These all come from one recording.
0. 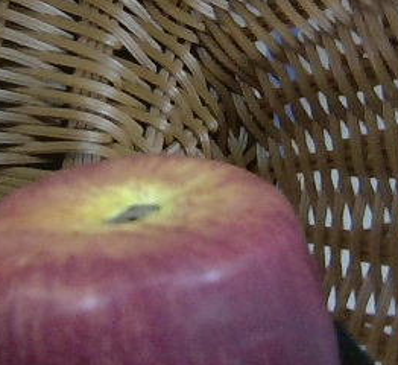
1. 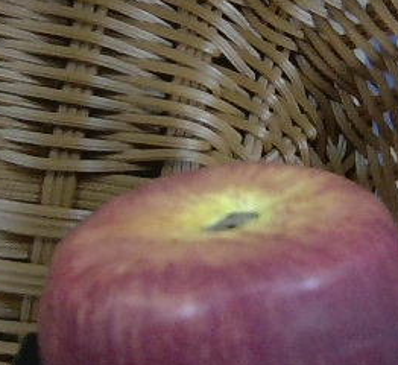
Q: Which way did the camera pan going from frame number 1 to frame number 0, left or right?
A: right
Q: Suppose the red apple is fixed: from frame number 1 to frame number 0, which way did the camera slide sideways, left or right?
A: right
